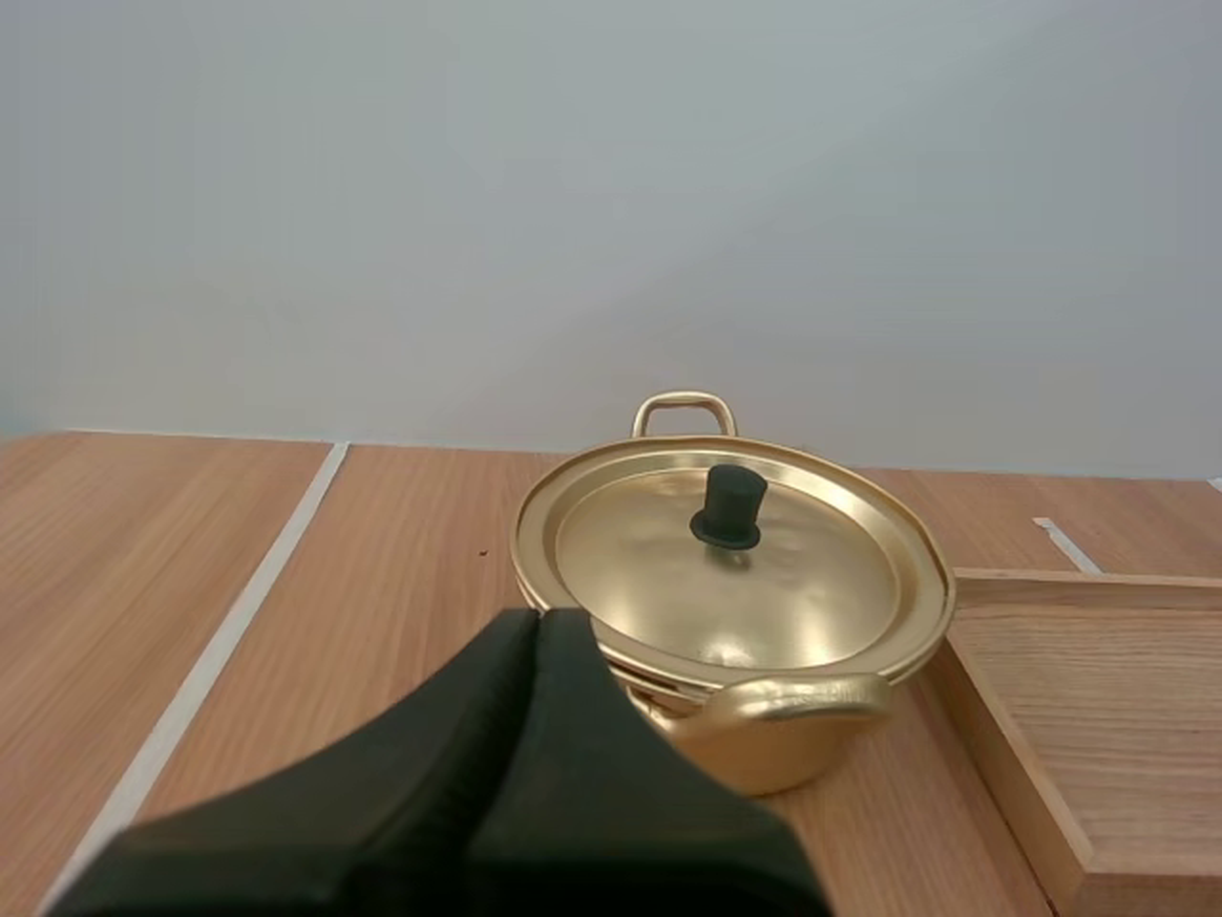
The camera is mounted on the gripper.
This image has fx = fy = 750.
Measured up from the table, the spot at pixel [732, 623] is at 0.07 m.
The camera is 0.23 m above the table.
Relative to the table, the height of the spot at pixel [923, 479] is 0.00 m.
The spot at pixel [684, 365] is 0.07 m above the table.
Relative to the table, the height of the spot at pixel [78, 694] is 0.00 m.
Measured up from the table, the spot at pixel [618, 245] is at 0.14 m.
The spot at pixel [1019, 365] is 0.08 m above the table.
